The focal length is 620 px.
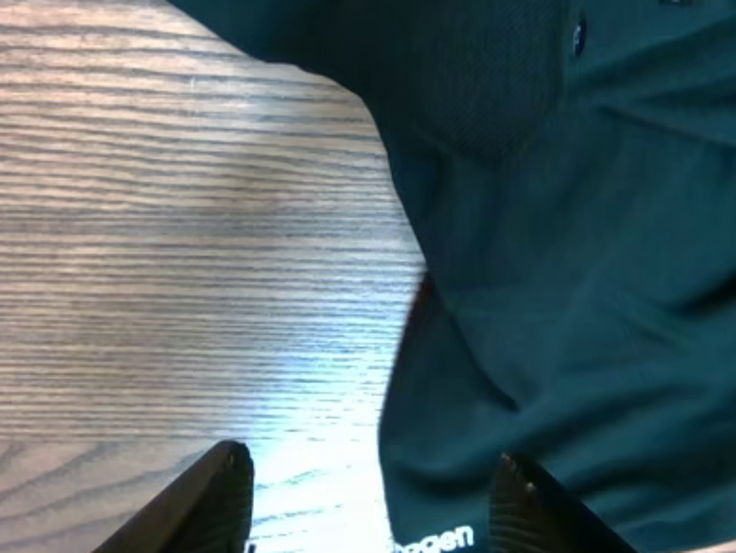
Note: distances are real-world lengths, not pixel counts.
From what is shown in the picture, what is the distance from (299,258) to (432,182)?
5.3 cm

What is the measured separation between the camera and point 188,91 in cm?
19.7

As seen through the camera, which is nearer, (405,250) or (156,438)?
(405,250)

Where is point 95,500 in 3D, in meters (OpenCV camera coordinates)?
(-0.107, 0.088, 0.245)

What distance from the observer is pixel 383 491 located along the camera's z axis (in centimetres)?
24.5

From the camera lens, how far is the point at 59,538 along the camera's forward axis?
250mm

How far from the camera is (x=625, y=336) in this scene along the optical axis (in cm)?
21.7

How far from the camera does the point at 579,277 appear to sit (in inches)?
7.94

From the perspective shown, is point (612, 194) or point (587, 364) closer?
point (612, 194)

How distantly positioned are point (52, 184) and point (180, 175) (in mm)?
43

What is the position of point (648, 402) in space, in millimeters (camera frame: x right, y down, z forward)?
(103, 46, 225)

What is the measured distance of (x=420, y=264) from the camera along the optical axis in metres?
0.217

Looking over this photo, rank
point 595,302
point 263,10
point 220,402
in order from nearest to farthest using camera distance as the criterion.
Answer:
point 263,10 → point 595,302 → point 220,402

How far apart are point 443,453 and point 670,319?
95mm

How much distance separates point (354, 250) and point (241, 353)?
2.23 inches

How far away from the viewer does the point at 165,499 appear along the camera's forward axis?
2.92 inches

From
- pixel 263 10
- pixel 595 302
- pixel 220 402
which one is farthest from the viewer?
pixel 220 402

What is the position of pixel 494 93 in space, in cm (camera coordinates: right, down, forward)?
(3.1, -4.4, 14.8)

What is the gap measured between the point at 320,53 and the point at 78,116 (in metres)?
0.083

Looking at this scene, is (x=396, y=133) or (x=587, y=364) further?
(x=587, y=364)

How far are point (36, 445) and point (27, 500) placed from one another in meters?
0.026

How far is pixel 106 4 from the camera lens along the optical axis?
18.8 centimetres

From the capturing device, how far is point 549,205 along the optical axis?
7.58 inches
